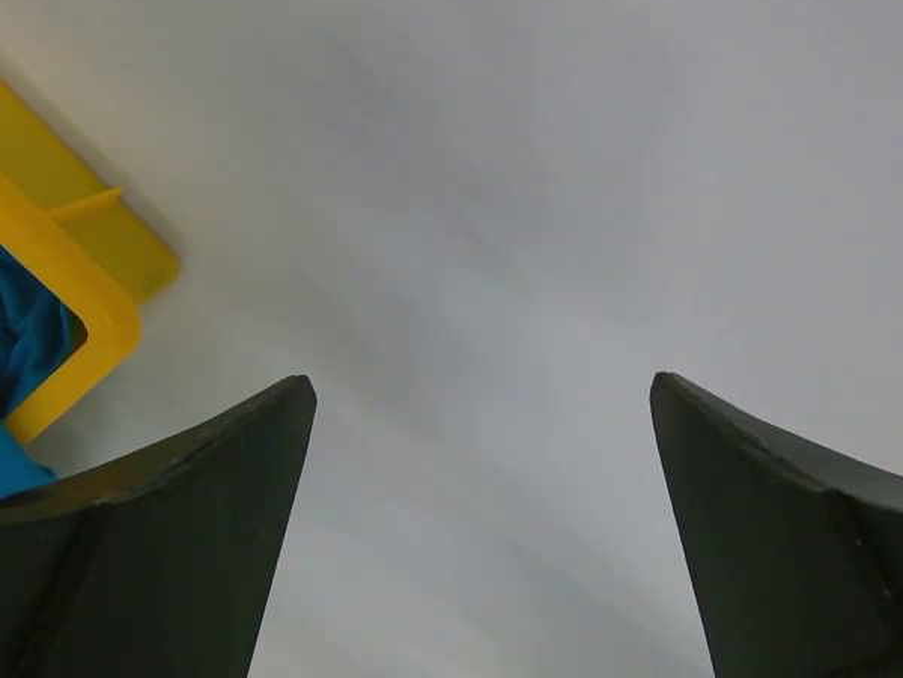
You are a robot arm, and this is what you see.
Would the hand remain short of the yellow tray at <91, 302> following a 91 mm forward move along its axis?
no
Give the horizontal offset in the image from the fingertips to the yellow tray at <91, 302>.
left 125 mm
